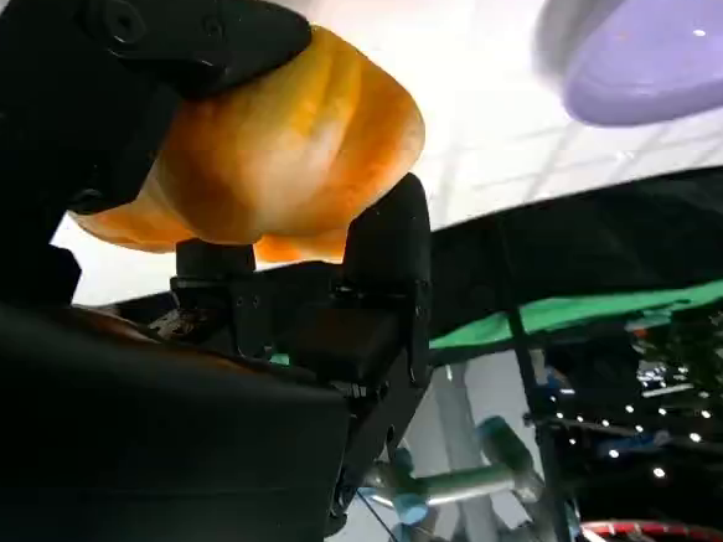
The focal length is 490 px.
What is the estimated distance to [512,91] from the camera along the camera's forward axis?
0.927 feet

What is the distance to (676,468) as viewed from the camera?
16.358ft

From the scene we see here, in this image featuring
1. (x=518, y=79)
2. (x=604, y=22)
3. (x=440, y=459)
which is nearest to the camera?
(x=604, y=22)

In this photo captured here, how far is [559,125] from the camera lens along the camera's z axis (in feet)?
1.13

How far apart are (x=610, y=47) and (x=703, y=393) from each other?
4870 millimetres

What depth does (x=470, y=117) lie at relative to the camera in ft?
1.00

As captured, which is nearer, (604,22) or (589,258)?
(604,22)

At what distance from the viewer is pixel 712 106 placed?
29.4cm

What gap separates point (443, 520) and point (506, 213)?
3.736ft

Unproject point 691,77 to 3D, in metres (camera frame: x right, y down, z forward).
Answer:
(0.192, -0.113, 0.283)

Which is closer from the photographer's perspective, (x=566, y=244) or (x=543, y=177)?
(x=543, y=177)

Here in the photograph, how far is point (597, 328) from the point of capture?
1.35m

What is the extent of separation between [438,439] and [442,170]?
1.53m

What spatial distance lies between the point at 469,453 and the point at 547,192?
1.42 m

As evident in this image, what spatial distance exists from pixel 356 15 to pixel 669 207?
0.86m

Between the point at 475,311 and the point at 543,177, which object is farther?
the point at 475,311

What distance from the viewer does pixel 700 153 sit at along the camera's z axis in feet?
1.52

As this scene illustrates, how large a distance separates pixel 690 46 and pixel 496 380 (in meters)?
1.61

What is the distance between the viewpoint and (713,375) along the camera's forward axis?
393.2 cm

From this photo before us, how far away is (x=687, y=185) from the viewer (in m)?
0.86

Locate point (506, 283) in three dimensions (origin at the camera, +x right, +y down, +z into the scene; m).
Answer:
(0.250, 0.022, 0.840)

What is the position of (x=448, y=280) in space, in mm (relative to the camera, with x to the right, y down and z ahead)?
(153, 18, 863)

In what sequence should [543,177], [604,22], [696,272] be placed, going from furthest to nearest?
[696,272]
[543,177]
[604,22]
